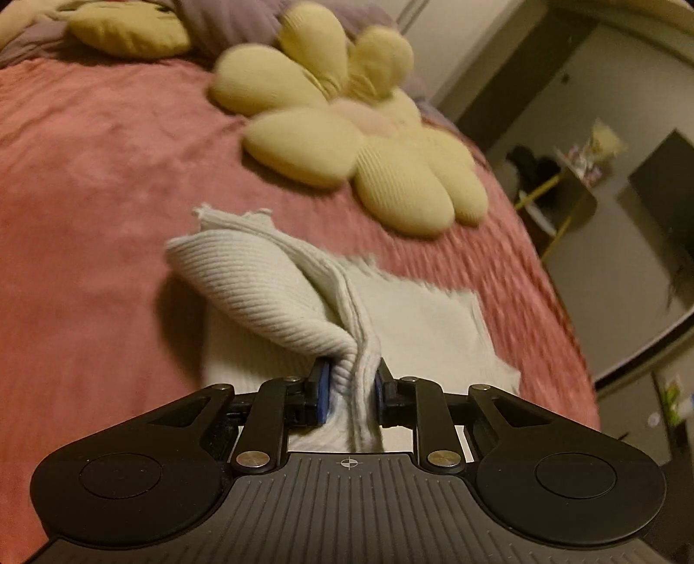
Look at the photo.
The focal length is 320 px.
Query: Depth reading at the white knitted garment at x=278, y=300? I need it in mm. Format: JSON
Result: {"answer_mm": 137}
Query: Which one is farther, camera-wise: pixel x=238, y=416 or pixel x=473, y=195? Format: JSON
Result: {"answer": "pixel x=473, y=195"}
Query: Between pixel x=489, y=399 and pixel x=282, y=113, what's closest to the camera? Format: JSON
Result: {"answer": "pixel x=489, y=399"}
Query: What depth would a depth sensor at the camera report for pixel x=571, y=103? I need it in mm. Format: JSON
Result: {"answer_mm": 1806}
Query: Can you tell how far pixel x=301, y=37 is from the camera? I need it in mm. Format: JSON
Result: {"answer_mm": 399}
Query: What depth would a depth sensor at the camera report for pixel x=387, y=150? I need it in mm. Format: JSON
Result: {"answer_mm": 415}
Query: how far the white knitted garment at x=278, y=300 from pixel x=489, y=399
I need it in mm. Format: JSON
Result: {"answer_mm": 93}
